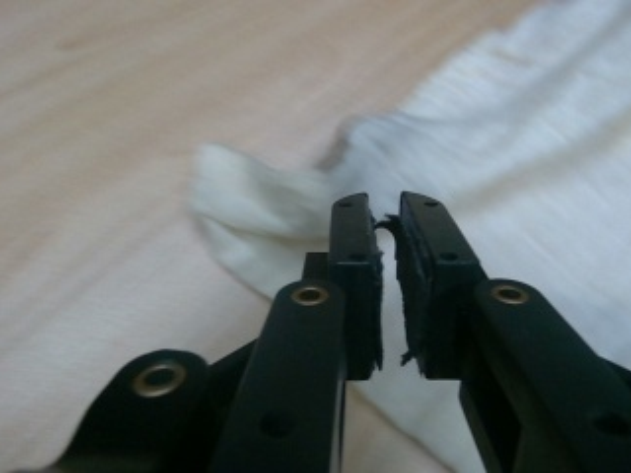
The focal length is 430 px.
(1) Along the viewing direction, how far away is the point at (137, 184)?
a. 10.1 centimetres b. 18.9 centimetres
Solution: b
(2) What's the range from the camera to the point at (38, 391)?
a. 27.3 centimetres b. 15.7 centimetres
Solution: b
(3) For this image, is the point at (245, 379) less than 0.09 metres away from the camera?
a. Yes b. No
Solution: a
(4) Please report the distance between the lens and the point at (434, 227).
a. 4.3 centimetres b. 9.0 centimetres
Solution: b
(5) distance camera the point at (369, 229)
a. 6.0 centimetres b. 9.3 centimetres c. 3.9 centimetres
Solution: b
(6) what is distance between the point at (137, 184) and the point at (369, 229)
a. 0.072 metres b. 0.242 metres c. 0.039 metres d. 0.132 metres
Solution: d
